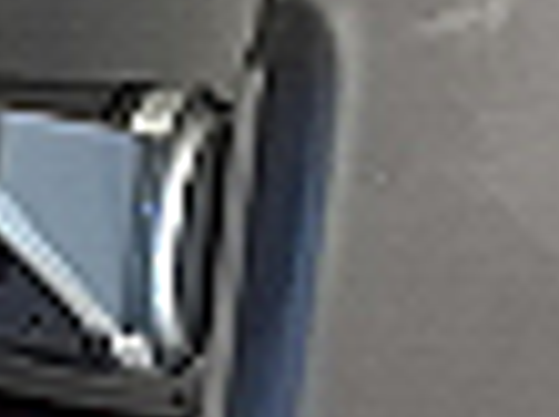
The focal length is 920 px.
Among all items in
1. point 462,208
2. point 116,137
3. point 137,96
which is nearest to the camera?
point 116,137

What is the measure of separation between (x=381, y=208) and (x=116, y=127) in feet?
0.392

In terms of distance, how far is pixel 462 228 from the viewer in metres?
0.385

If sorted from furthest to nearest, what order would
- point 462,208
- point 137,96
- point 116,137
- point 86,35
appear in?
point 86,35
point 462,208
point 137,96
point 116,137

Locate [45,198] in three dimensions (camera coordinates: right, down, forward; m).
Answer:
(-0.073, -0.003, 0.281)

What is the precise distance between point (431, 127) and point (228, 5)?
0.123 m

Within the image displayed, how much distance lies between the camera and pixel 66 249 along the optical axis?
29.2 centimetres

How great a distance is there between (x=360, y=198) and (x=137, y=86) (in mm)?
106

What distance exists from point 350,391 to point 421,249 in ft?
0.213

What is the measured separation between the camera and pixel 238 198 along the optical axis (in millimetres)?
366

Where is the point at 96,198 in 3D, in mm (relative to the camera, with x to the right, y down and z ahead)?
(-62, -3, 304)

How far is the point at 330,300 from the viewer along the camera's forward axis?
388mm

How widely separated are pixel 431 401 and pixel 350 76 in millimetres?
140

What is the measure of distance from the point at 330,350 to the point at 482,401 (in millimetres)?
62

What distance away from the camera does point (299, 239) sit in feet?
1.285

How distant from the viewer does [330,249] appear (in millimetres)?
391

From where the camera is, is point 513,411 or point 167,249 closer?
point 167,249

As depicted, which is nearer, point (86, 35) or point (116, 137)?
point (116, 137)

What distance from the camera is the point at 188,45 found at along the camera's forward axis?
0.453m

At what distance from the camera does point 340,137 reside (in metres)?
0.399

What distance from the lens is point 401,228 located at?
0.388 metres

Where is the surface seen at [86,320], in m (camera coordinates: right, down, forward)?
(-0.066, 0.038, 0.309)
